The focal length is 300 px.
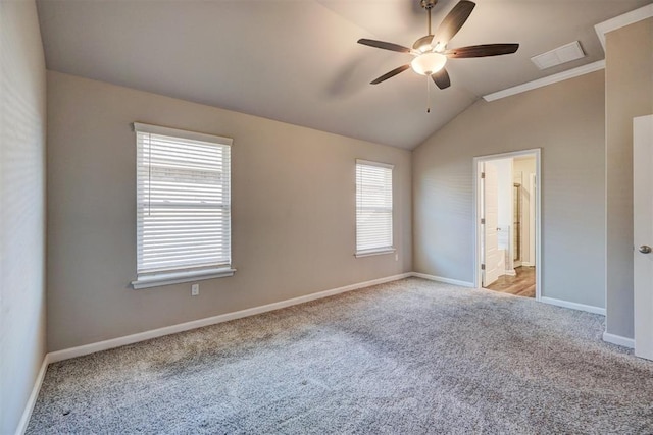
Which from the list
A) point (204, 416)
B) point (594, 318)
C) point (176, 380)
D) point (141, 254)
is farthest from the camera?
point (594, 318)

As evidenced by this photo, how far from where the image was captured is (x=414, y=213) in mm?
5773

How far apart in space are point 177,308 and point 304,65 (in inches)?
115

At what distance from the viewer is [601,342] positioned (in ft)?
9.39

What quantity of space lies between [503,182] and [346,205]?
147 inches

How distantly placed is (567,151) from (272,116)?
12.8ft

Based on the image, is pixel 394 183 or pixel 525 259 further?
pixel 525 259

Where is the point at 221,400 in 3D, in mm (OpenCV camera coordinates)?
(-709, 1245, 2023)

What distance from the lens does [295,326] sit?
10.9 feet

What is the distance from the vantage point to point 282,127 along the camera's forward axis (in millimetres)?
3965

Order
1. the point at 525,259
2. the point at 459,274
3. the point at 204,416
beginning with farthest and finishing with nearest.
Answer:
the point at 525,259 > the point at 459,274 > the point at 204,416

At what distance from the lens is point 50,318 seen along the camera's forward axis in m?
2.52

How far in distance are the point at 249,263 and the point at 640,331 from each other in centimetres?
385

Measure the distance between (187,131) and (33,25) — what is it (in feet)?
4.30

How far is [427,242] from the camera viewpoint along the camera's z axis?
5602 millimetres

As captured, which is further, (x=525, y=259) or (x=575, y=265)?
(x=525, y=259)

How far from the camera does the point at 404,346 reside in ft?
9.25

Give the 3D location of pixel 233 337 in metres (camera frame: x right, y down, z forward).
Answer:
(-0.95, 1.22, 3.03)

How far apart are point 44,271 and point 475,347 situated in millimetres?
3790

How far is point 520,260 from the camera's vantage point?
6930mm

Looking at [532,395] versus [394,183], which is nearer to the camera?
[532,395]

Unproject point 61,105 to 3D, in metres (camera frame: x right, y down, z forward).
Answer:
(-2.27, -0.96, 2.56)

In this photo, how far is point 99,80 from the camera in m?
2.71
